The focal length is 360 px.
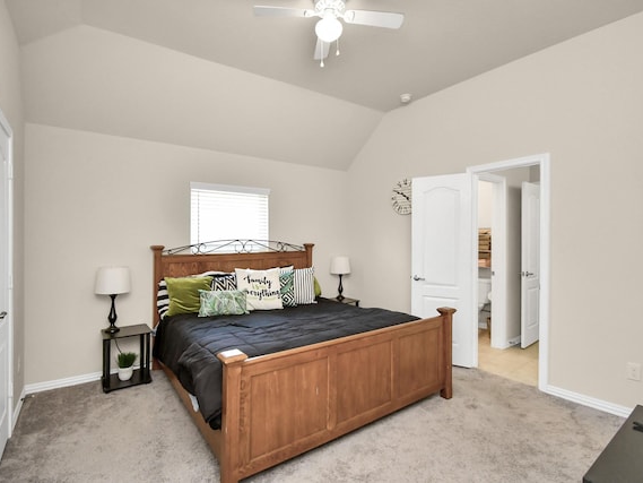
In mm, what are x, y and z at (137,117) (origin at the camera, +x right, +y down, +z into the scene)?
(-1761, -1186, 3363)

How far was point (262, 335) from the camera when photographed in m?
2.59

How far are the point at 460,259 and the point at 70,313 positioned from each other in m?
3.81

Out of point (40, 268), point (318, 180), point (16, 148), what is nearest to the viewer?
point (16, 148)

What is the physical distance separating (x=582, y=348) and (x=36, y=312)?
4672 mm

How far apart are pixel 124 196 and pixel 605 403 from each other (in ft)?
14.9

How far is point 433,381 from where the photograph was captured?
117 inches

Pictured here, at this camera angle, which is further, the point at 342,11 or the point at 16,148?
the point at 16,148

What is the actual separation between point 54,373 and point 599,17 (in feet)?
17.5

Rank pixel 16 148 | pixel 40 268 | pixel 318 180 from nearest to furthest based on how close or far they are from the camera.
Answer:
pixel 16 148, pixel 40 268, pixel 318 180

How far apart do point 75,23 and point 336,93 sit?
2.39m

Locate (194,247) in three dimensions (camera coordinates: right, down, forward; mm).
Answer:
(-1406, 62, 3925)

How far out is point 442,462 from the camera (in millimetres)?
2184

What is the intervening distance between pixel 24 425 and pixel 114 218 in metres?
1.80

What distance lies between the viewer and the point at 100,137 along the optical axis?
3363 mm

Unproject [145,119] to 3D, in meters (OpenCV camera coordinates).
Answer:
(-1.71, -1.18, 3.41)

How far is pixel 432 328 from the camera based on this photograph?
2962 mm

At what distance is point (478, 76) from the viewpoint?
3.63 metres

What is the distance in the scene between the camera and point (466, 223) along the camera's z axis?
12.2ft

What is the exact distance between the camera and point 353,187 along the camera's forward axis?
516cm

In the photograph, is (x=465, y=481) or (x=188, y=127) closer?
(x=465, y=481)

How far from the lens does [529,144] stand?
3.32 metres

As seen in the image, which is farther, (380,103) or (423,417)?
(380,103)
